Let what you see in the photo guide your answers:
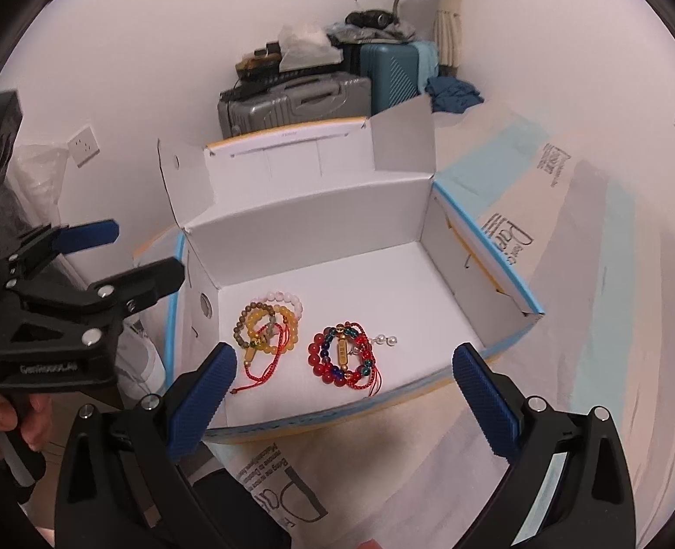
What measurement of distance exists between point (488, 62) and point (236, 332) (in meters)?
1.263

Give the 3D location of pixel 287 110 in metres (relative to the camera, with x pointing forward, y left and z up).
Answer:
(0.597, 0.133, 0.424)

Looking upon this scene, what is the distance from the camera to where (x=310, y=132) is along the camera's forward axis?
477 millimetres

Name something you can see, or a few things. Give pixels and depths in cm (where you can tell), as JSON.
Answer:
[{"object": "wall socket", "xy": [82, 144]}, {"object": "open white cardboard box", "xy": [322, 215], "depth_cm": 33.5}]

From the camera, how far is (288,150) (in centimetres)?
48.2

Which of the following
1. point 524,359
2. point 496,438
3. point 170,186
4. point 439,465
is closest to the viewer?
point 496,438

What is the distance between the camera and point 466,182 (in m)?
0.545

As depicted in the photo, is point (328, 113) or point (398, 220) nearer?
point (398, 220)

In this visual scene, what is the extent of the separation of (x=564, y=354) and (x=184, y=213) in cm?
57.7

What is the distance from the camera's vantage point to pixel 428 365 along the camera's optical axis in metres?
0.294

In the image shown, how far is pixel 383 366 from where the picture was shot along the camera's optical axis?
29.6 centimetres

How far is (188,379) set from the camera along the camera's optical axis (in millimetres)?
79

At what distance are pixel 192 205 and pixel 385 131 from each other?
35.6 centimetres

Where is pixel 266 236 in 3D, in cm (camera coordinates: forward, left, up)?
(33.3, 9.1, 4.8)

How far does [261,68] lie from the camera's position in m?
0.572

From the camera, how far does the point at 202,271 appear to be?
12.83 inches

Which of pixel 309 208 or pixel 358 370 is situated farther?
pixel 309 208

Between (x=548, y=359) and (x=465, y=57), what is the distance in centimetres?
118.3
